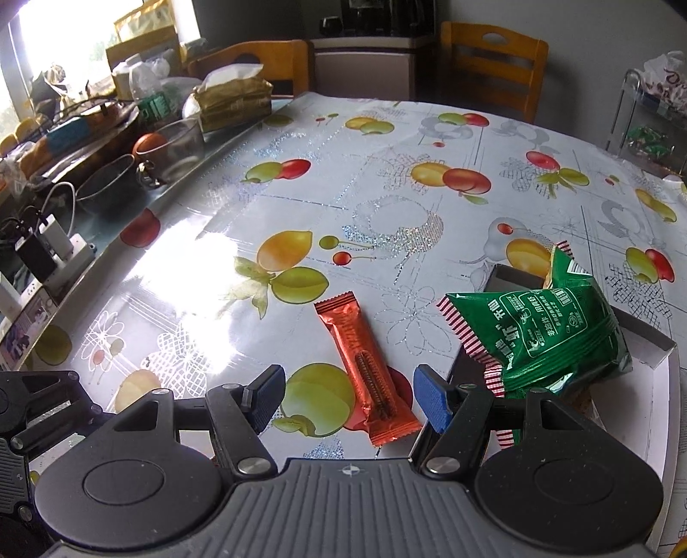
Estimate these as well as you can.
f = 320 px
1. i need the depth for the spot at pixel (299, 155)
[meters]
approx. 0.432 meters
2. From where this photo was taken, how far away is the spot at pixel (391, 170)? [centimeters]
approx. 38.5 centimeters
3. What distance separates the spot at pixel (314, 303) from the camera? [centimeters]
approx. 25.6 centimeters
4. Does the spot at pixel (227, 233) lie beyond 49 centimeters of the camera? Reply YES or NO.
NO
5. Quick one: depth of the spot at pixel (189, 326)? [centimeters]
approx. 26.4 centimeters
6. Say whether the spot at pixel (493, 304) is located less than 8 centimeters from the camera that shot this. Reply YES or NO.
NO
